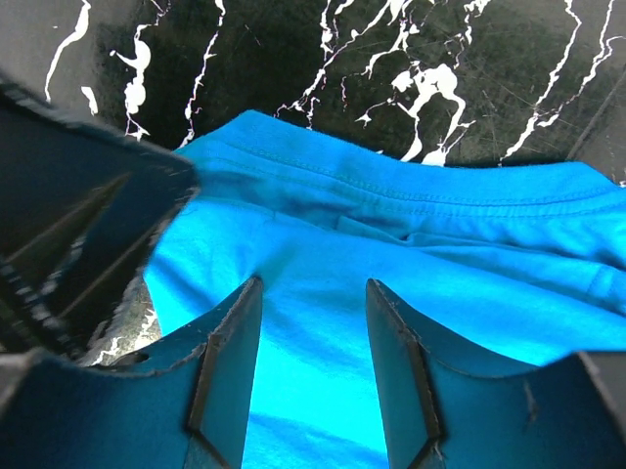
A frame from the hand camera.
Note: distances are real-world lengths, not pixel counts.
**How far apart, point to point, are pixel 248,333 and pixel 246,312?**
0.01 m

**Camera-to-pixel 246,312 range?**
0.12 m

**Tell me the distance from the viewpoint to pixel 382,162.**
0.16 m

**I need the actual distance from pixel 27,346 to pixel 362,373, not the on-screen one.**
0.14 m

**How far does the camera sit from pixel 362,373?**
0.18 m

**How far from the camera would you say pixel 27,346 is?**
0.08 m

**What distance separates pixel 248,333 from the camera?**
0.12 m

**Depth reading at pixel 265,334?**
0.18 m

